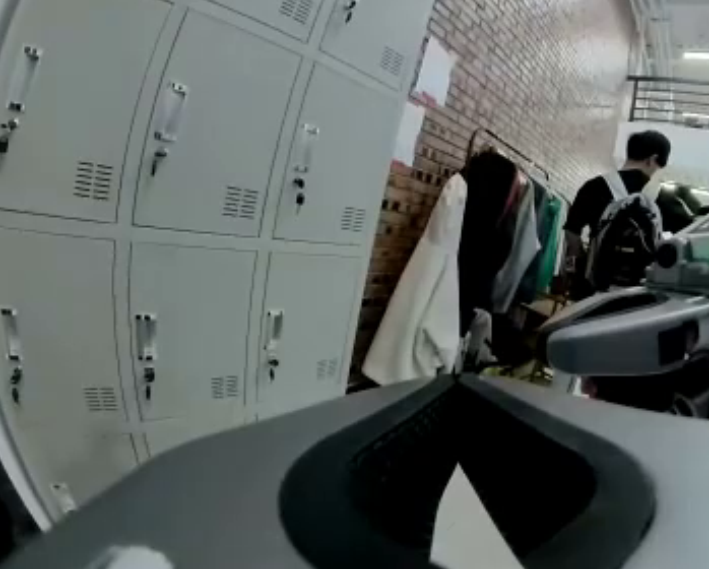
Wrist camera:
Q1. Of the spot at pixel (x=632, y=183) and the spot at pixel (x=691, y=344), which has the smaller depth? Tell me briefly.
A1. The closer one is the spot at pixel (x=691, y=344).

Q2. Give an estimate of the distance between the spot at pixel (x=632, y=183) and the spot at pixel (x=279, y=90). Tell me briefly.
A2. Somewhere around 143.3 cm.

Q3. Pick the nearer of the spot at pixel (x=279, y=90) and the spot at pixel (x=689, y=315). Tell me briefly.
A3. I'd say the spot at pixel (x=689, y=315).

